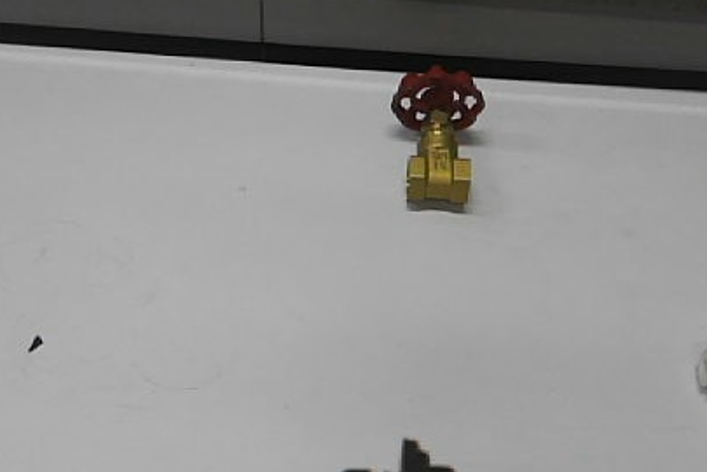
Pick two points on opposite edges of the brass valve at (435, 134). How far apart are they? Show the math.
True span ≈ 7.1 cm
Opposite edges: (431, 200), (441, 69)
Apparent span = √((441 − 431)² + (200 − 69)²) = 131 px
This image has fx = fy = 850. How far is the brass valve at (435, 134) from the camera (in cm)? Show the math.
Distance from the camera = focal length × true span ÷ apparent span = 850 × 7.1 ÷ 131 = 46.1 cm
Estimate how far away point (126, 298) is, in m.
0.416
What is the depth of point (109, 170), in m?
0.470
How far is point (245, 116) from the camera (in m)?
0.507
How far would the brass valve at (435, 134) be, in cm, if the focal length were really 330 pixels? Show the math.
Distance from the camera = focal length × true span ÷ apparent span = 330 × 7.1 ÷ 131 = 17.9 cm
